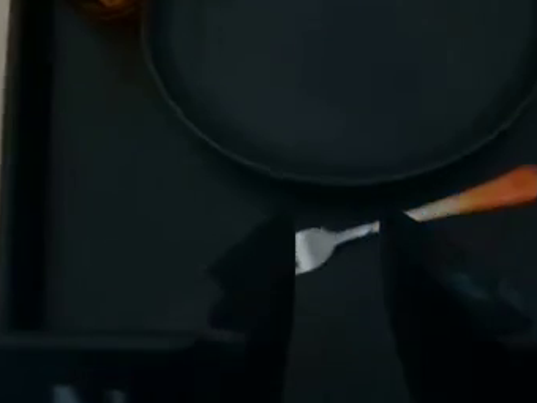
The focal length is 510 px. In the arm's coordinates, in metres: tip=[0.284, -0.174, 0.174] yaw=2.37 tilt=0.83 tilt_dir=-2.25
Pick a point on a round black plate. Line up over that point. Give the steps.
Round black plate: at (356, 5)
Going straight down, the gripper lands at: (351, 344)
Gap right in the picture ≈ 0.012 m
Gap up in the picture ≈ 0.216 m
Picture right, in the arm's axes = (cos(yaw), sin(yaw)) = (cos(2.37), sin(2.37)) = (-0.717, 0.697)
Picture up, in the arm's axes = (-sin(yaw), cos(yaw)) = (-0.697, -0.717)
Move = gap right × picture right + gap up × picture up = 0.012 × (-0.717, 0.697) + 0.216 × (-0.697, -0.717) = (-0.159, -0.147) m
Goal = tip + move = (0.284, -0.174) + (-0.159, -0.147) = (0.125, -0.321) m
Distance to move = √((-0.159)² + (-0.147)²) = 0.217 m
Lined up before the move (within 0.02 m)? 0.217 ≥ 0.02, so no
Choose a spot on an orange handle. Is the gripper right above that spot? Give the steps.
Orange handle: at (514, 190)
Going straight down, the gripper lands at: (351, 344)
Gap right in the picture ≈ 0.096 m
Gap up in the picture ≈ 0.082 m
Picture right, in the arm's axes = (cos(yaw), sin(yaw)) = (cos(2.37), sin(2.37)) = (-0.717, 0.697)
Picture up, in the arm's axes = (-sin(yaw), cos(yaw)) = (-0.697, -0.717)
Move = gap right × picture right + gap up × picture up = 0.096 × (-0.717, 0.697) + 0.082 × (-0.697, -0.717) = (-0.126, 0.008) m
Goal = tip + move = (0.284, -0.174) + (-0.126, 0.008) = (0.158, -0.166) m
Distance to move = √((-0.126)² + 0.008²) = 0.126 m
Lined up (within 0.02 m)? 0.126 ≥ 0.02, so no
